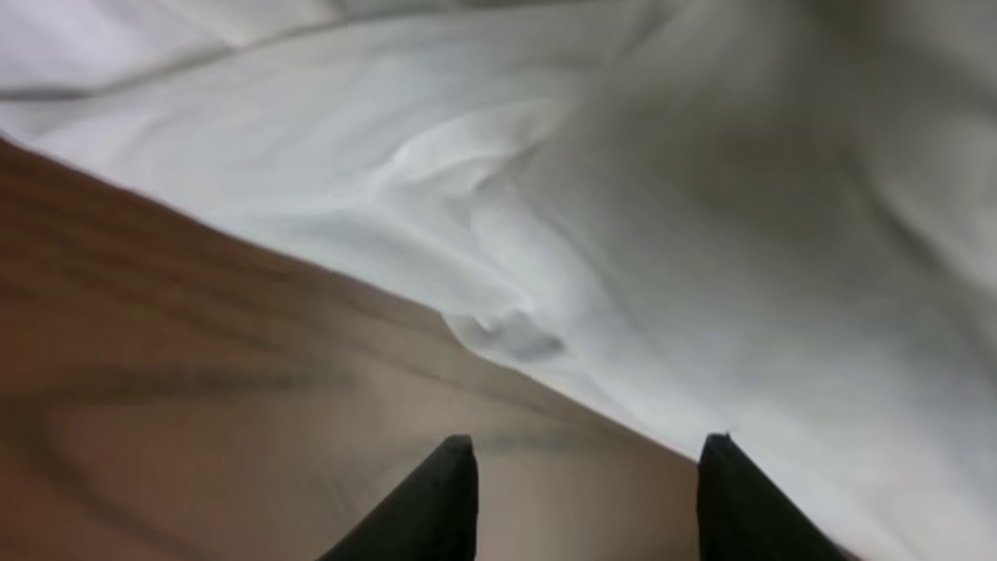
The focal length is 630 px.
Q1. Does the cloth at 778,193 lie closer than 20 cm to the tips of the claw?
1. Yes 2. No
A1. 1

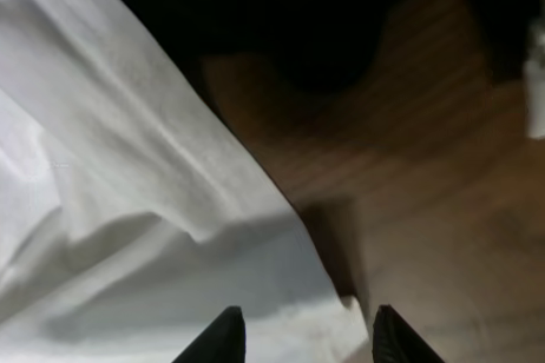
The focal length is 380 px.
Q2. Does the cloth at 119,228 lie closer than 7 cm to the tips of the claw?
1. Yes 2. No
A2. 2

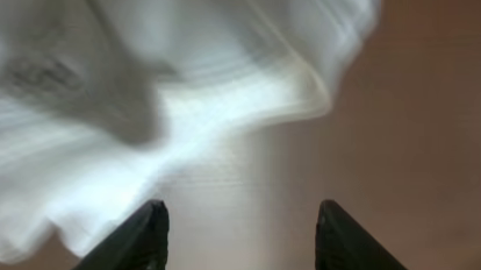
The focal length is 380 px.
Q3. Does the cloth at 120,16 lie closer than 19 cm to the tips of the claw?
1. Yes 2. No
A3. 1

